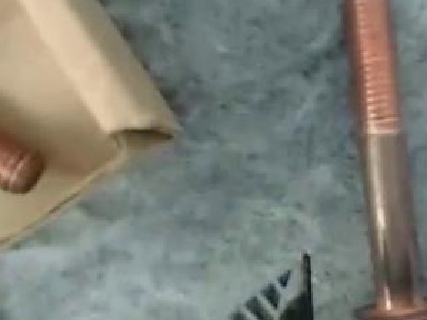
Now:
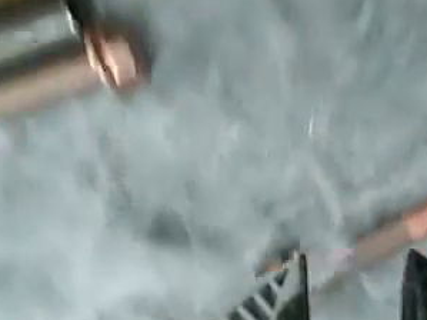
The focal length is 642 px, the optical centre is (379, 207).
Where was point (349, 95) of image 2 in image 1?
out of view
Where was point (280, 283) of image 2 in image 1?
on the gripper
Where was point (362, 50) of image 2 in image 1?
out of view
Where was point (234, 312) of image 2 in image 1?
on the gripper
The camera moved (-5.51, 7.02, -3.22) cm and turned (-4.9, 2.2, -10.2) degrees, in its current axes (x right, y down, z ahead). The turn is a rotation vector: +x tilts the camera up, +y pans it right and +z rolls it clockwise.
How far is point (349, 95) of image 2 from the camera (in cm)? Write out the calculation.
Same point in image 1: out of view, so can't triangulate
Estimated depth ≈ 17.4 cm
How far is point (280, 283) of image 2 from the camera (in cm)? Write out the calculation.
Same point in image 1: it moves with the camera, so can't triangulate
Estimated depth ≈ 11.9 cm
